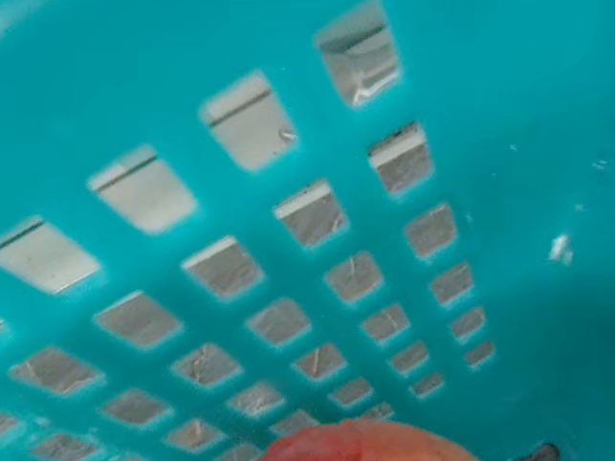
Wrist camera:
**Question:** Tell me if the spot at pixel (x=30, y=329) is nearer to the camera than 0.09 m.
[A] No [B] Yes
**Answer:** B

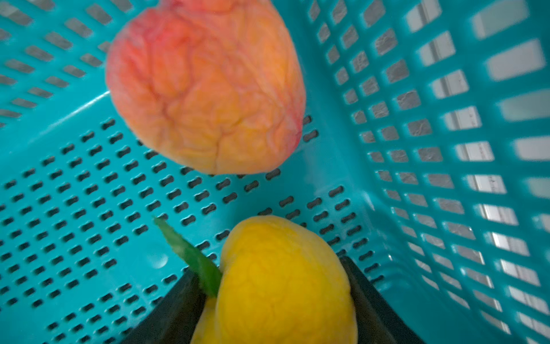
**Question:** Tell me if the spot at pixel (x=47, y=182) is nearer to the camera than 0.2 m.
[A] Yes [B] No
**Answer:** A

